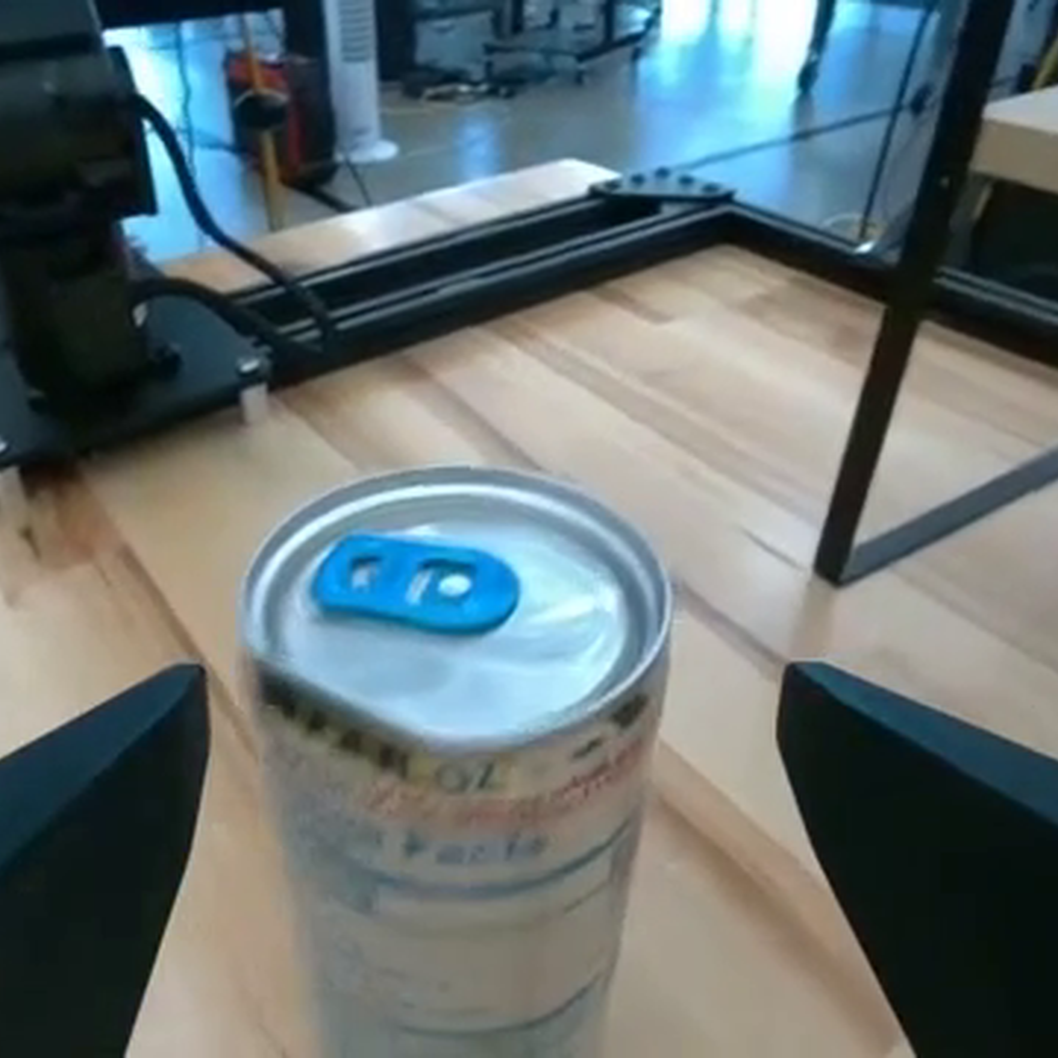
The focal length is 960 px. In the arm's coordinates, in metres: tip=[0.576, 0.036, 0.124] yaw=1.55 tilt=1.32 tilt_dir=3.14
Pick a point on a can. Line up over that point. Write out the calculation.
Can: at (454, 598)
Going straight down, the gripper lands at: (507, 699)
Gap right in the image ~ -0.006 m
Gap up in the image ~ 0.012 m
Image right, in the arm's axes = (cos(yaw), sin(yaw)) = (cos(1.55), sin(1.55)) = (0.021, 1.000)
Image up, in the arm's axes = (-sin(yaw), cos(yaw)) = (-1.000, 0.021)
Move = gap right * image right + gap up * image up = -0.006 * (0.021, 1.000) + 0.012 * (-1.000, 0.021) = (-0.012, -0.006) m
Goal = tip + move = (0.576, 0.036) + (-0.012, -0.006) = (0.564, 0.030) m
Length of the move = sqrt((-0.012)**2 + (-0.006)**2) = 0.013 m
Lined up before moving (within 0.02 m)? 0.013 < 0.02, so yes
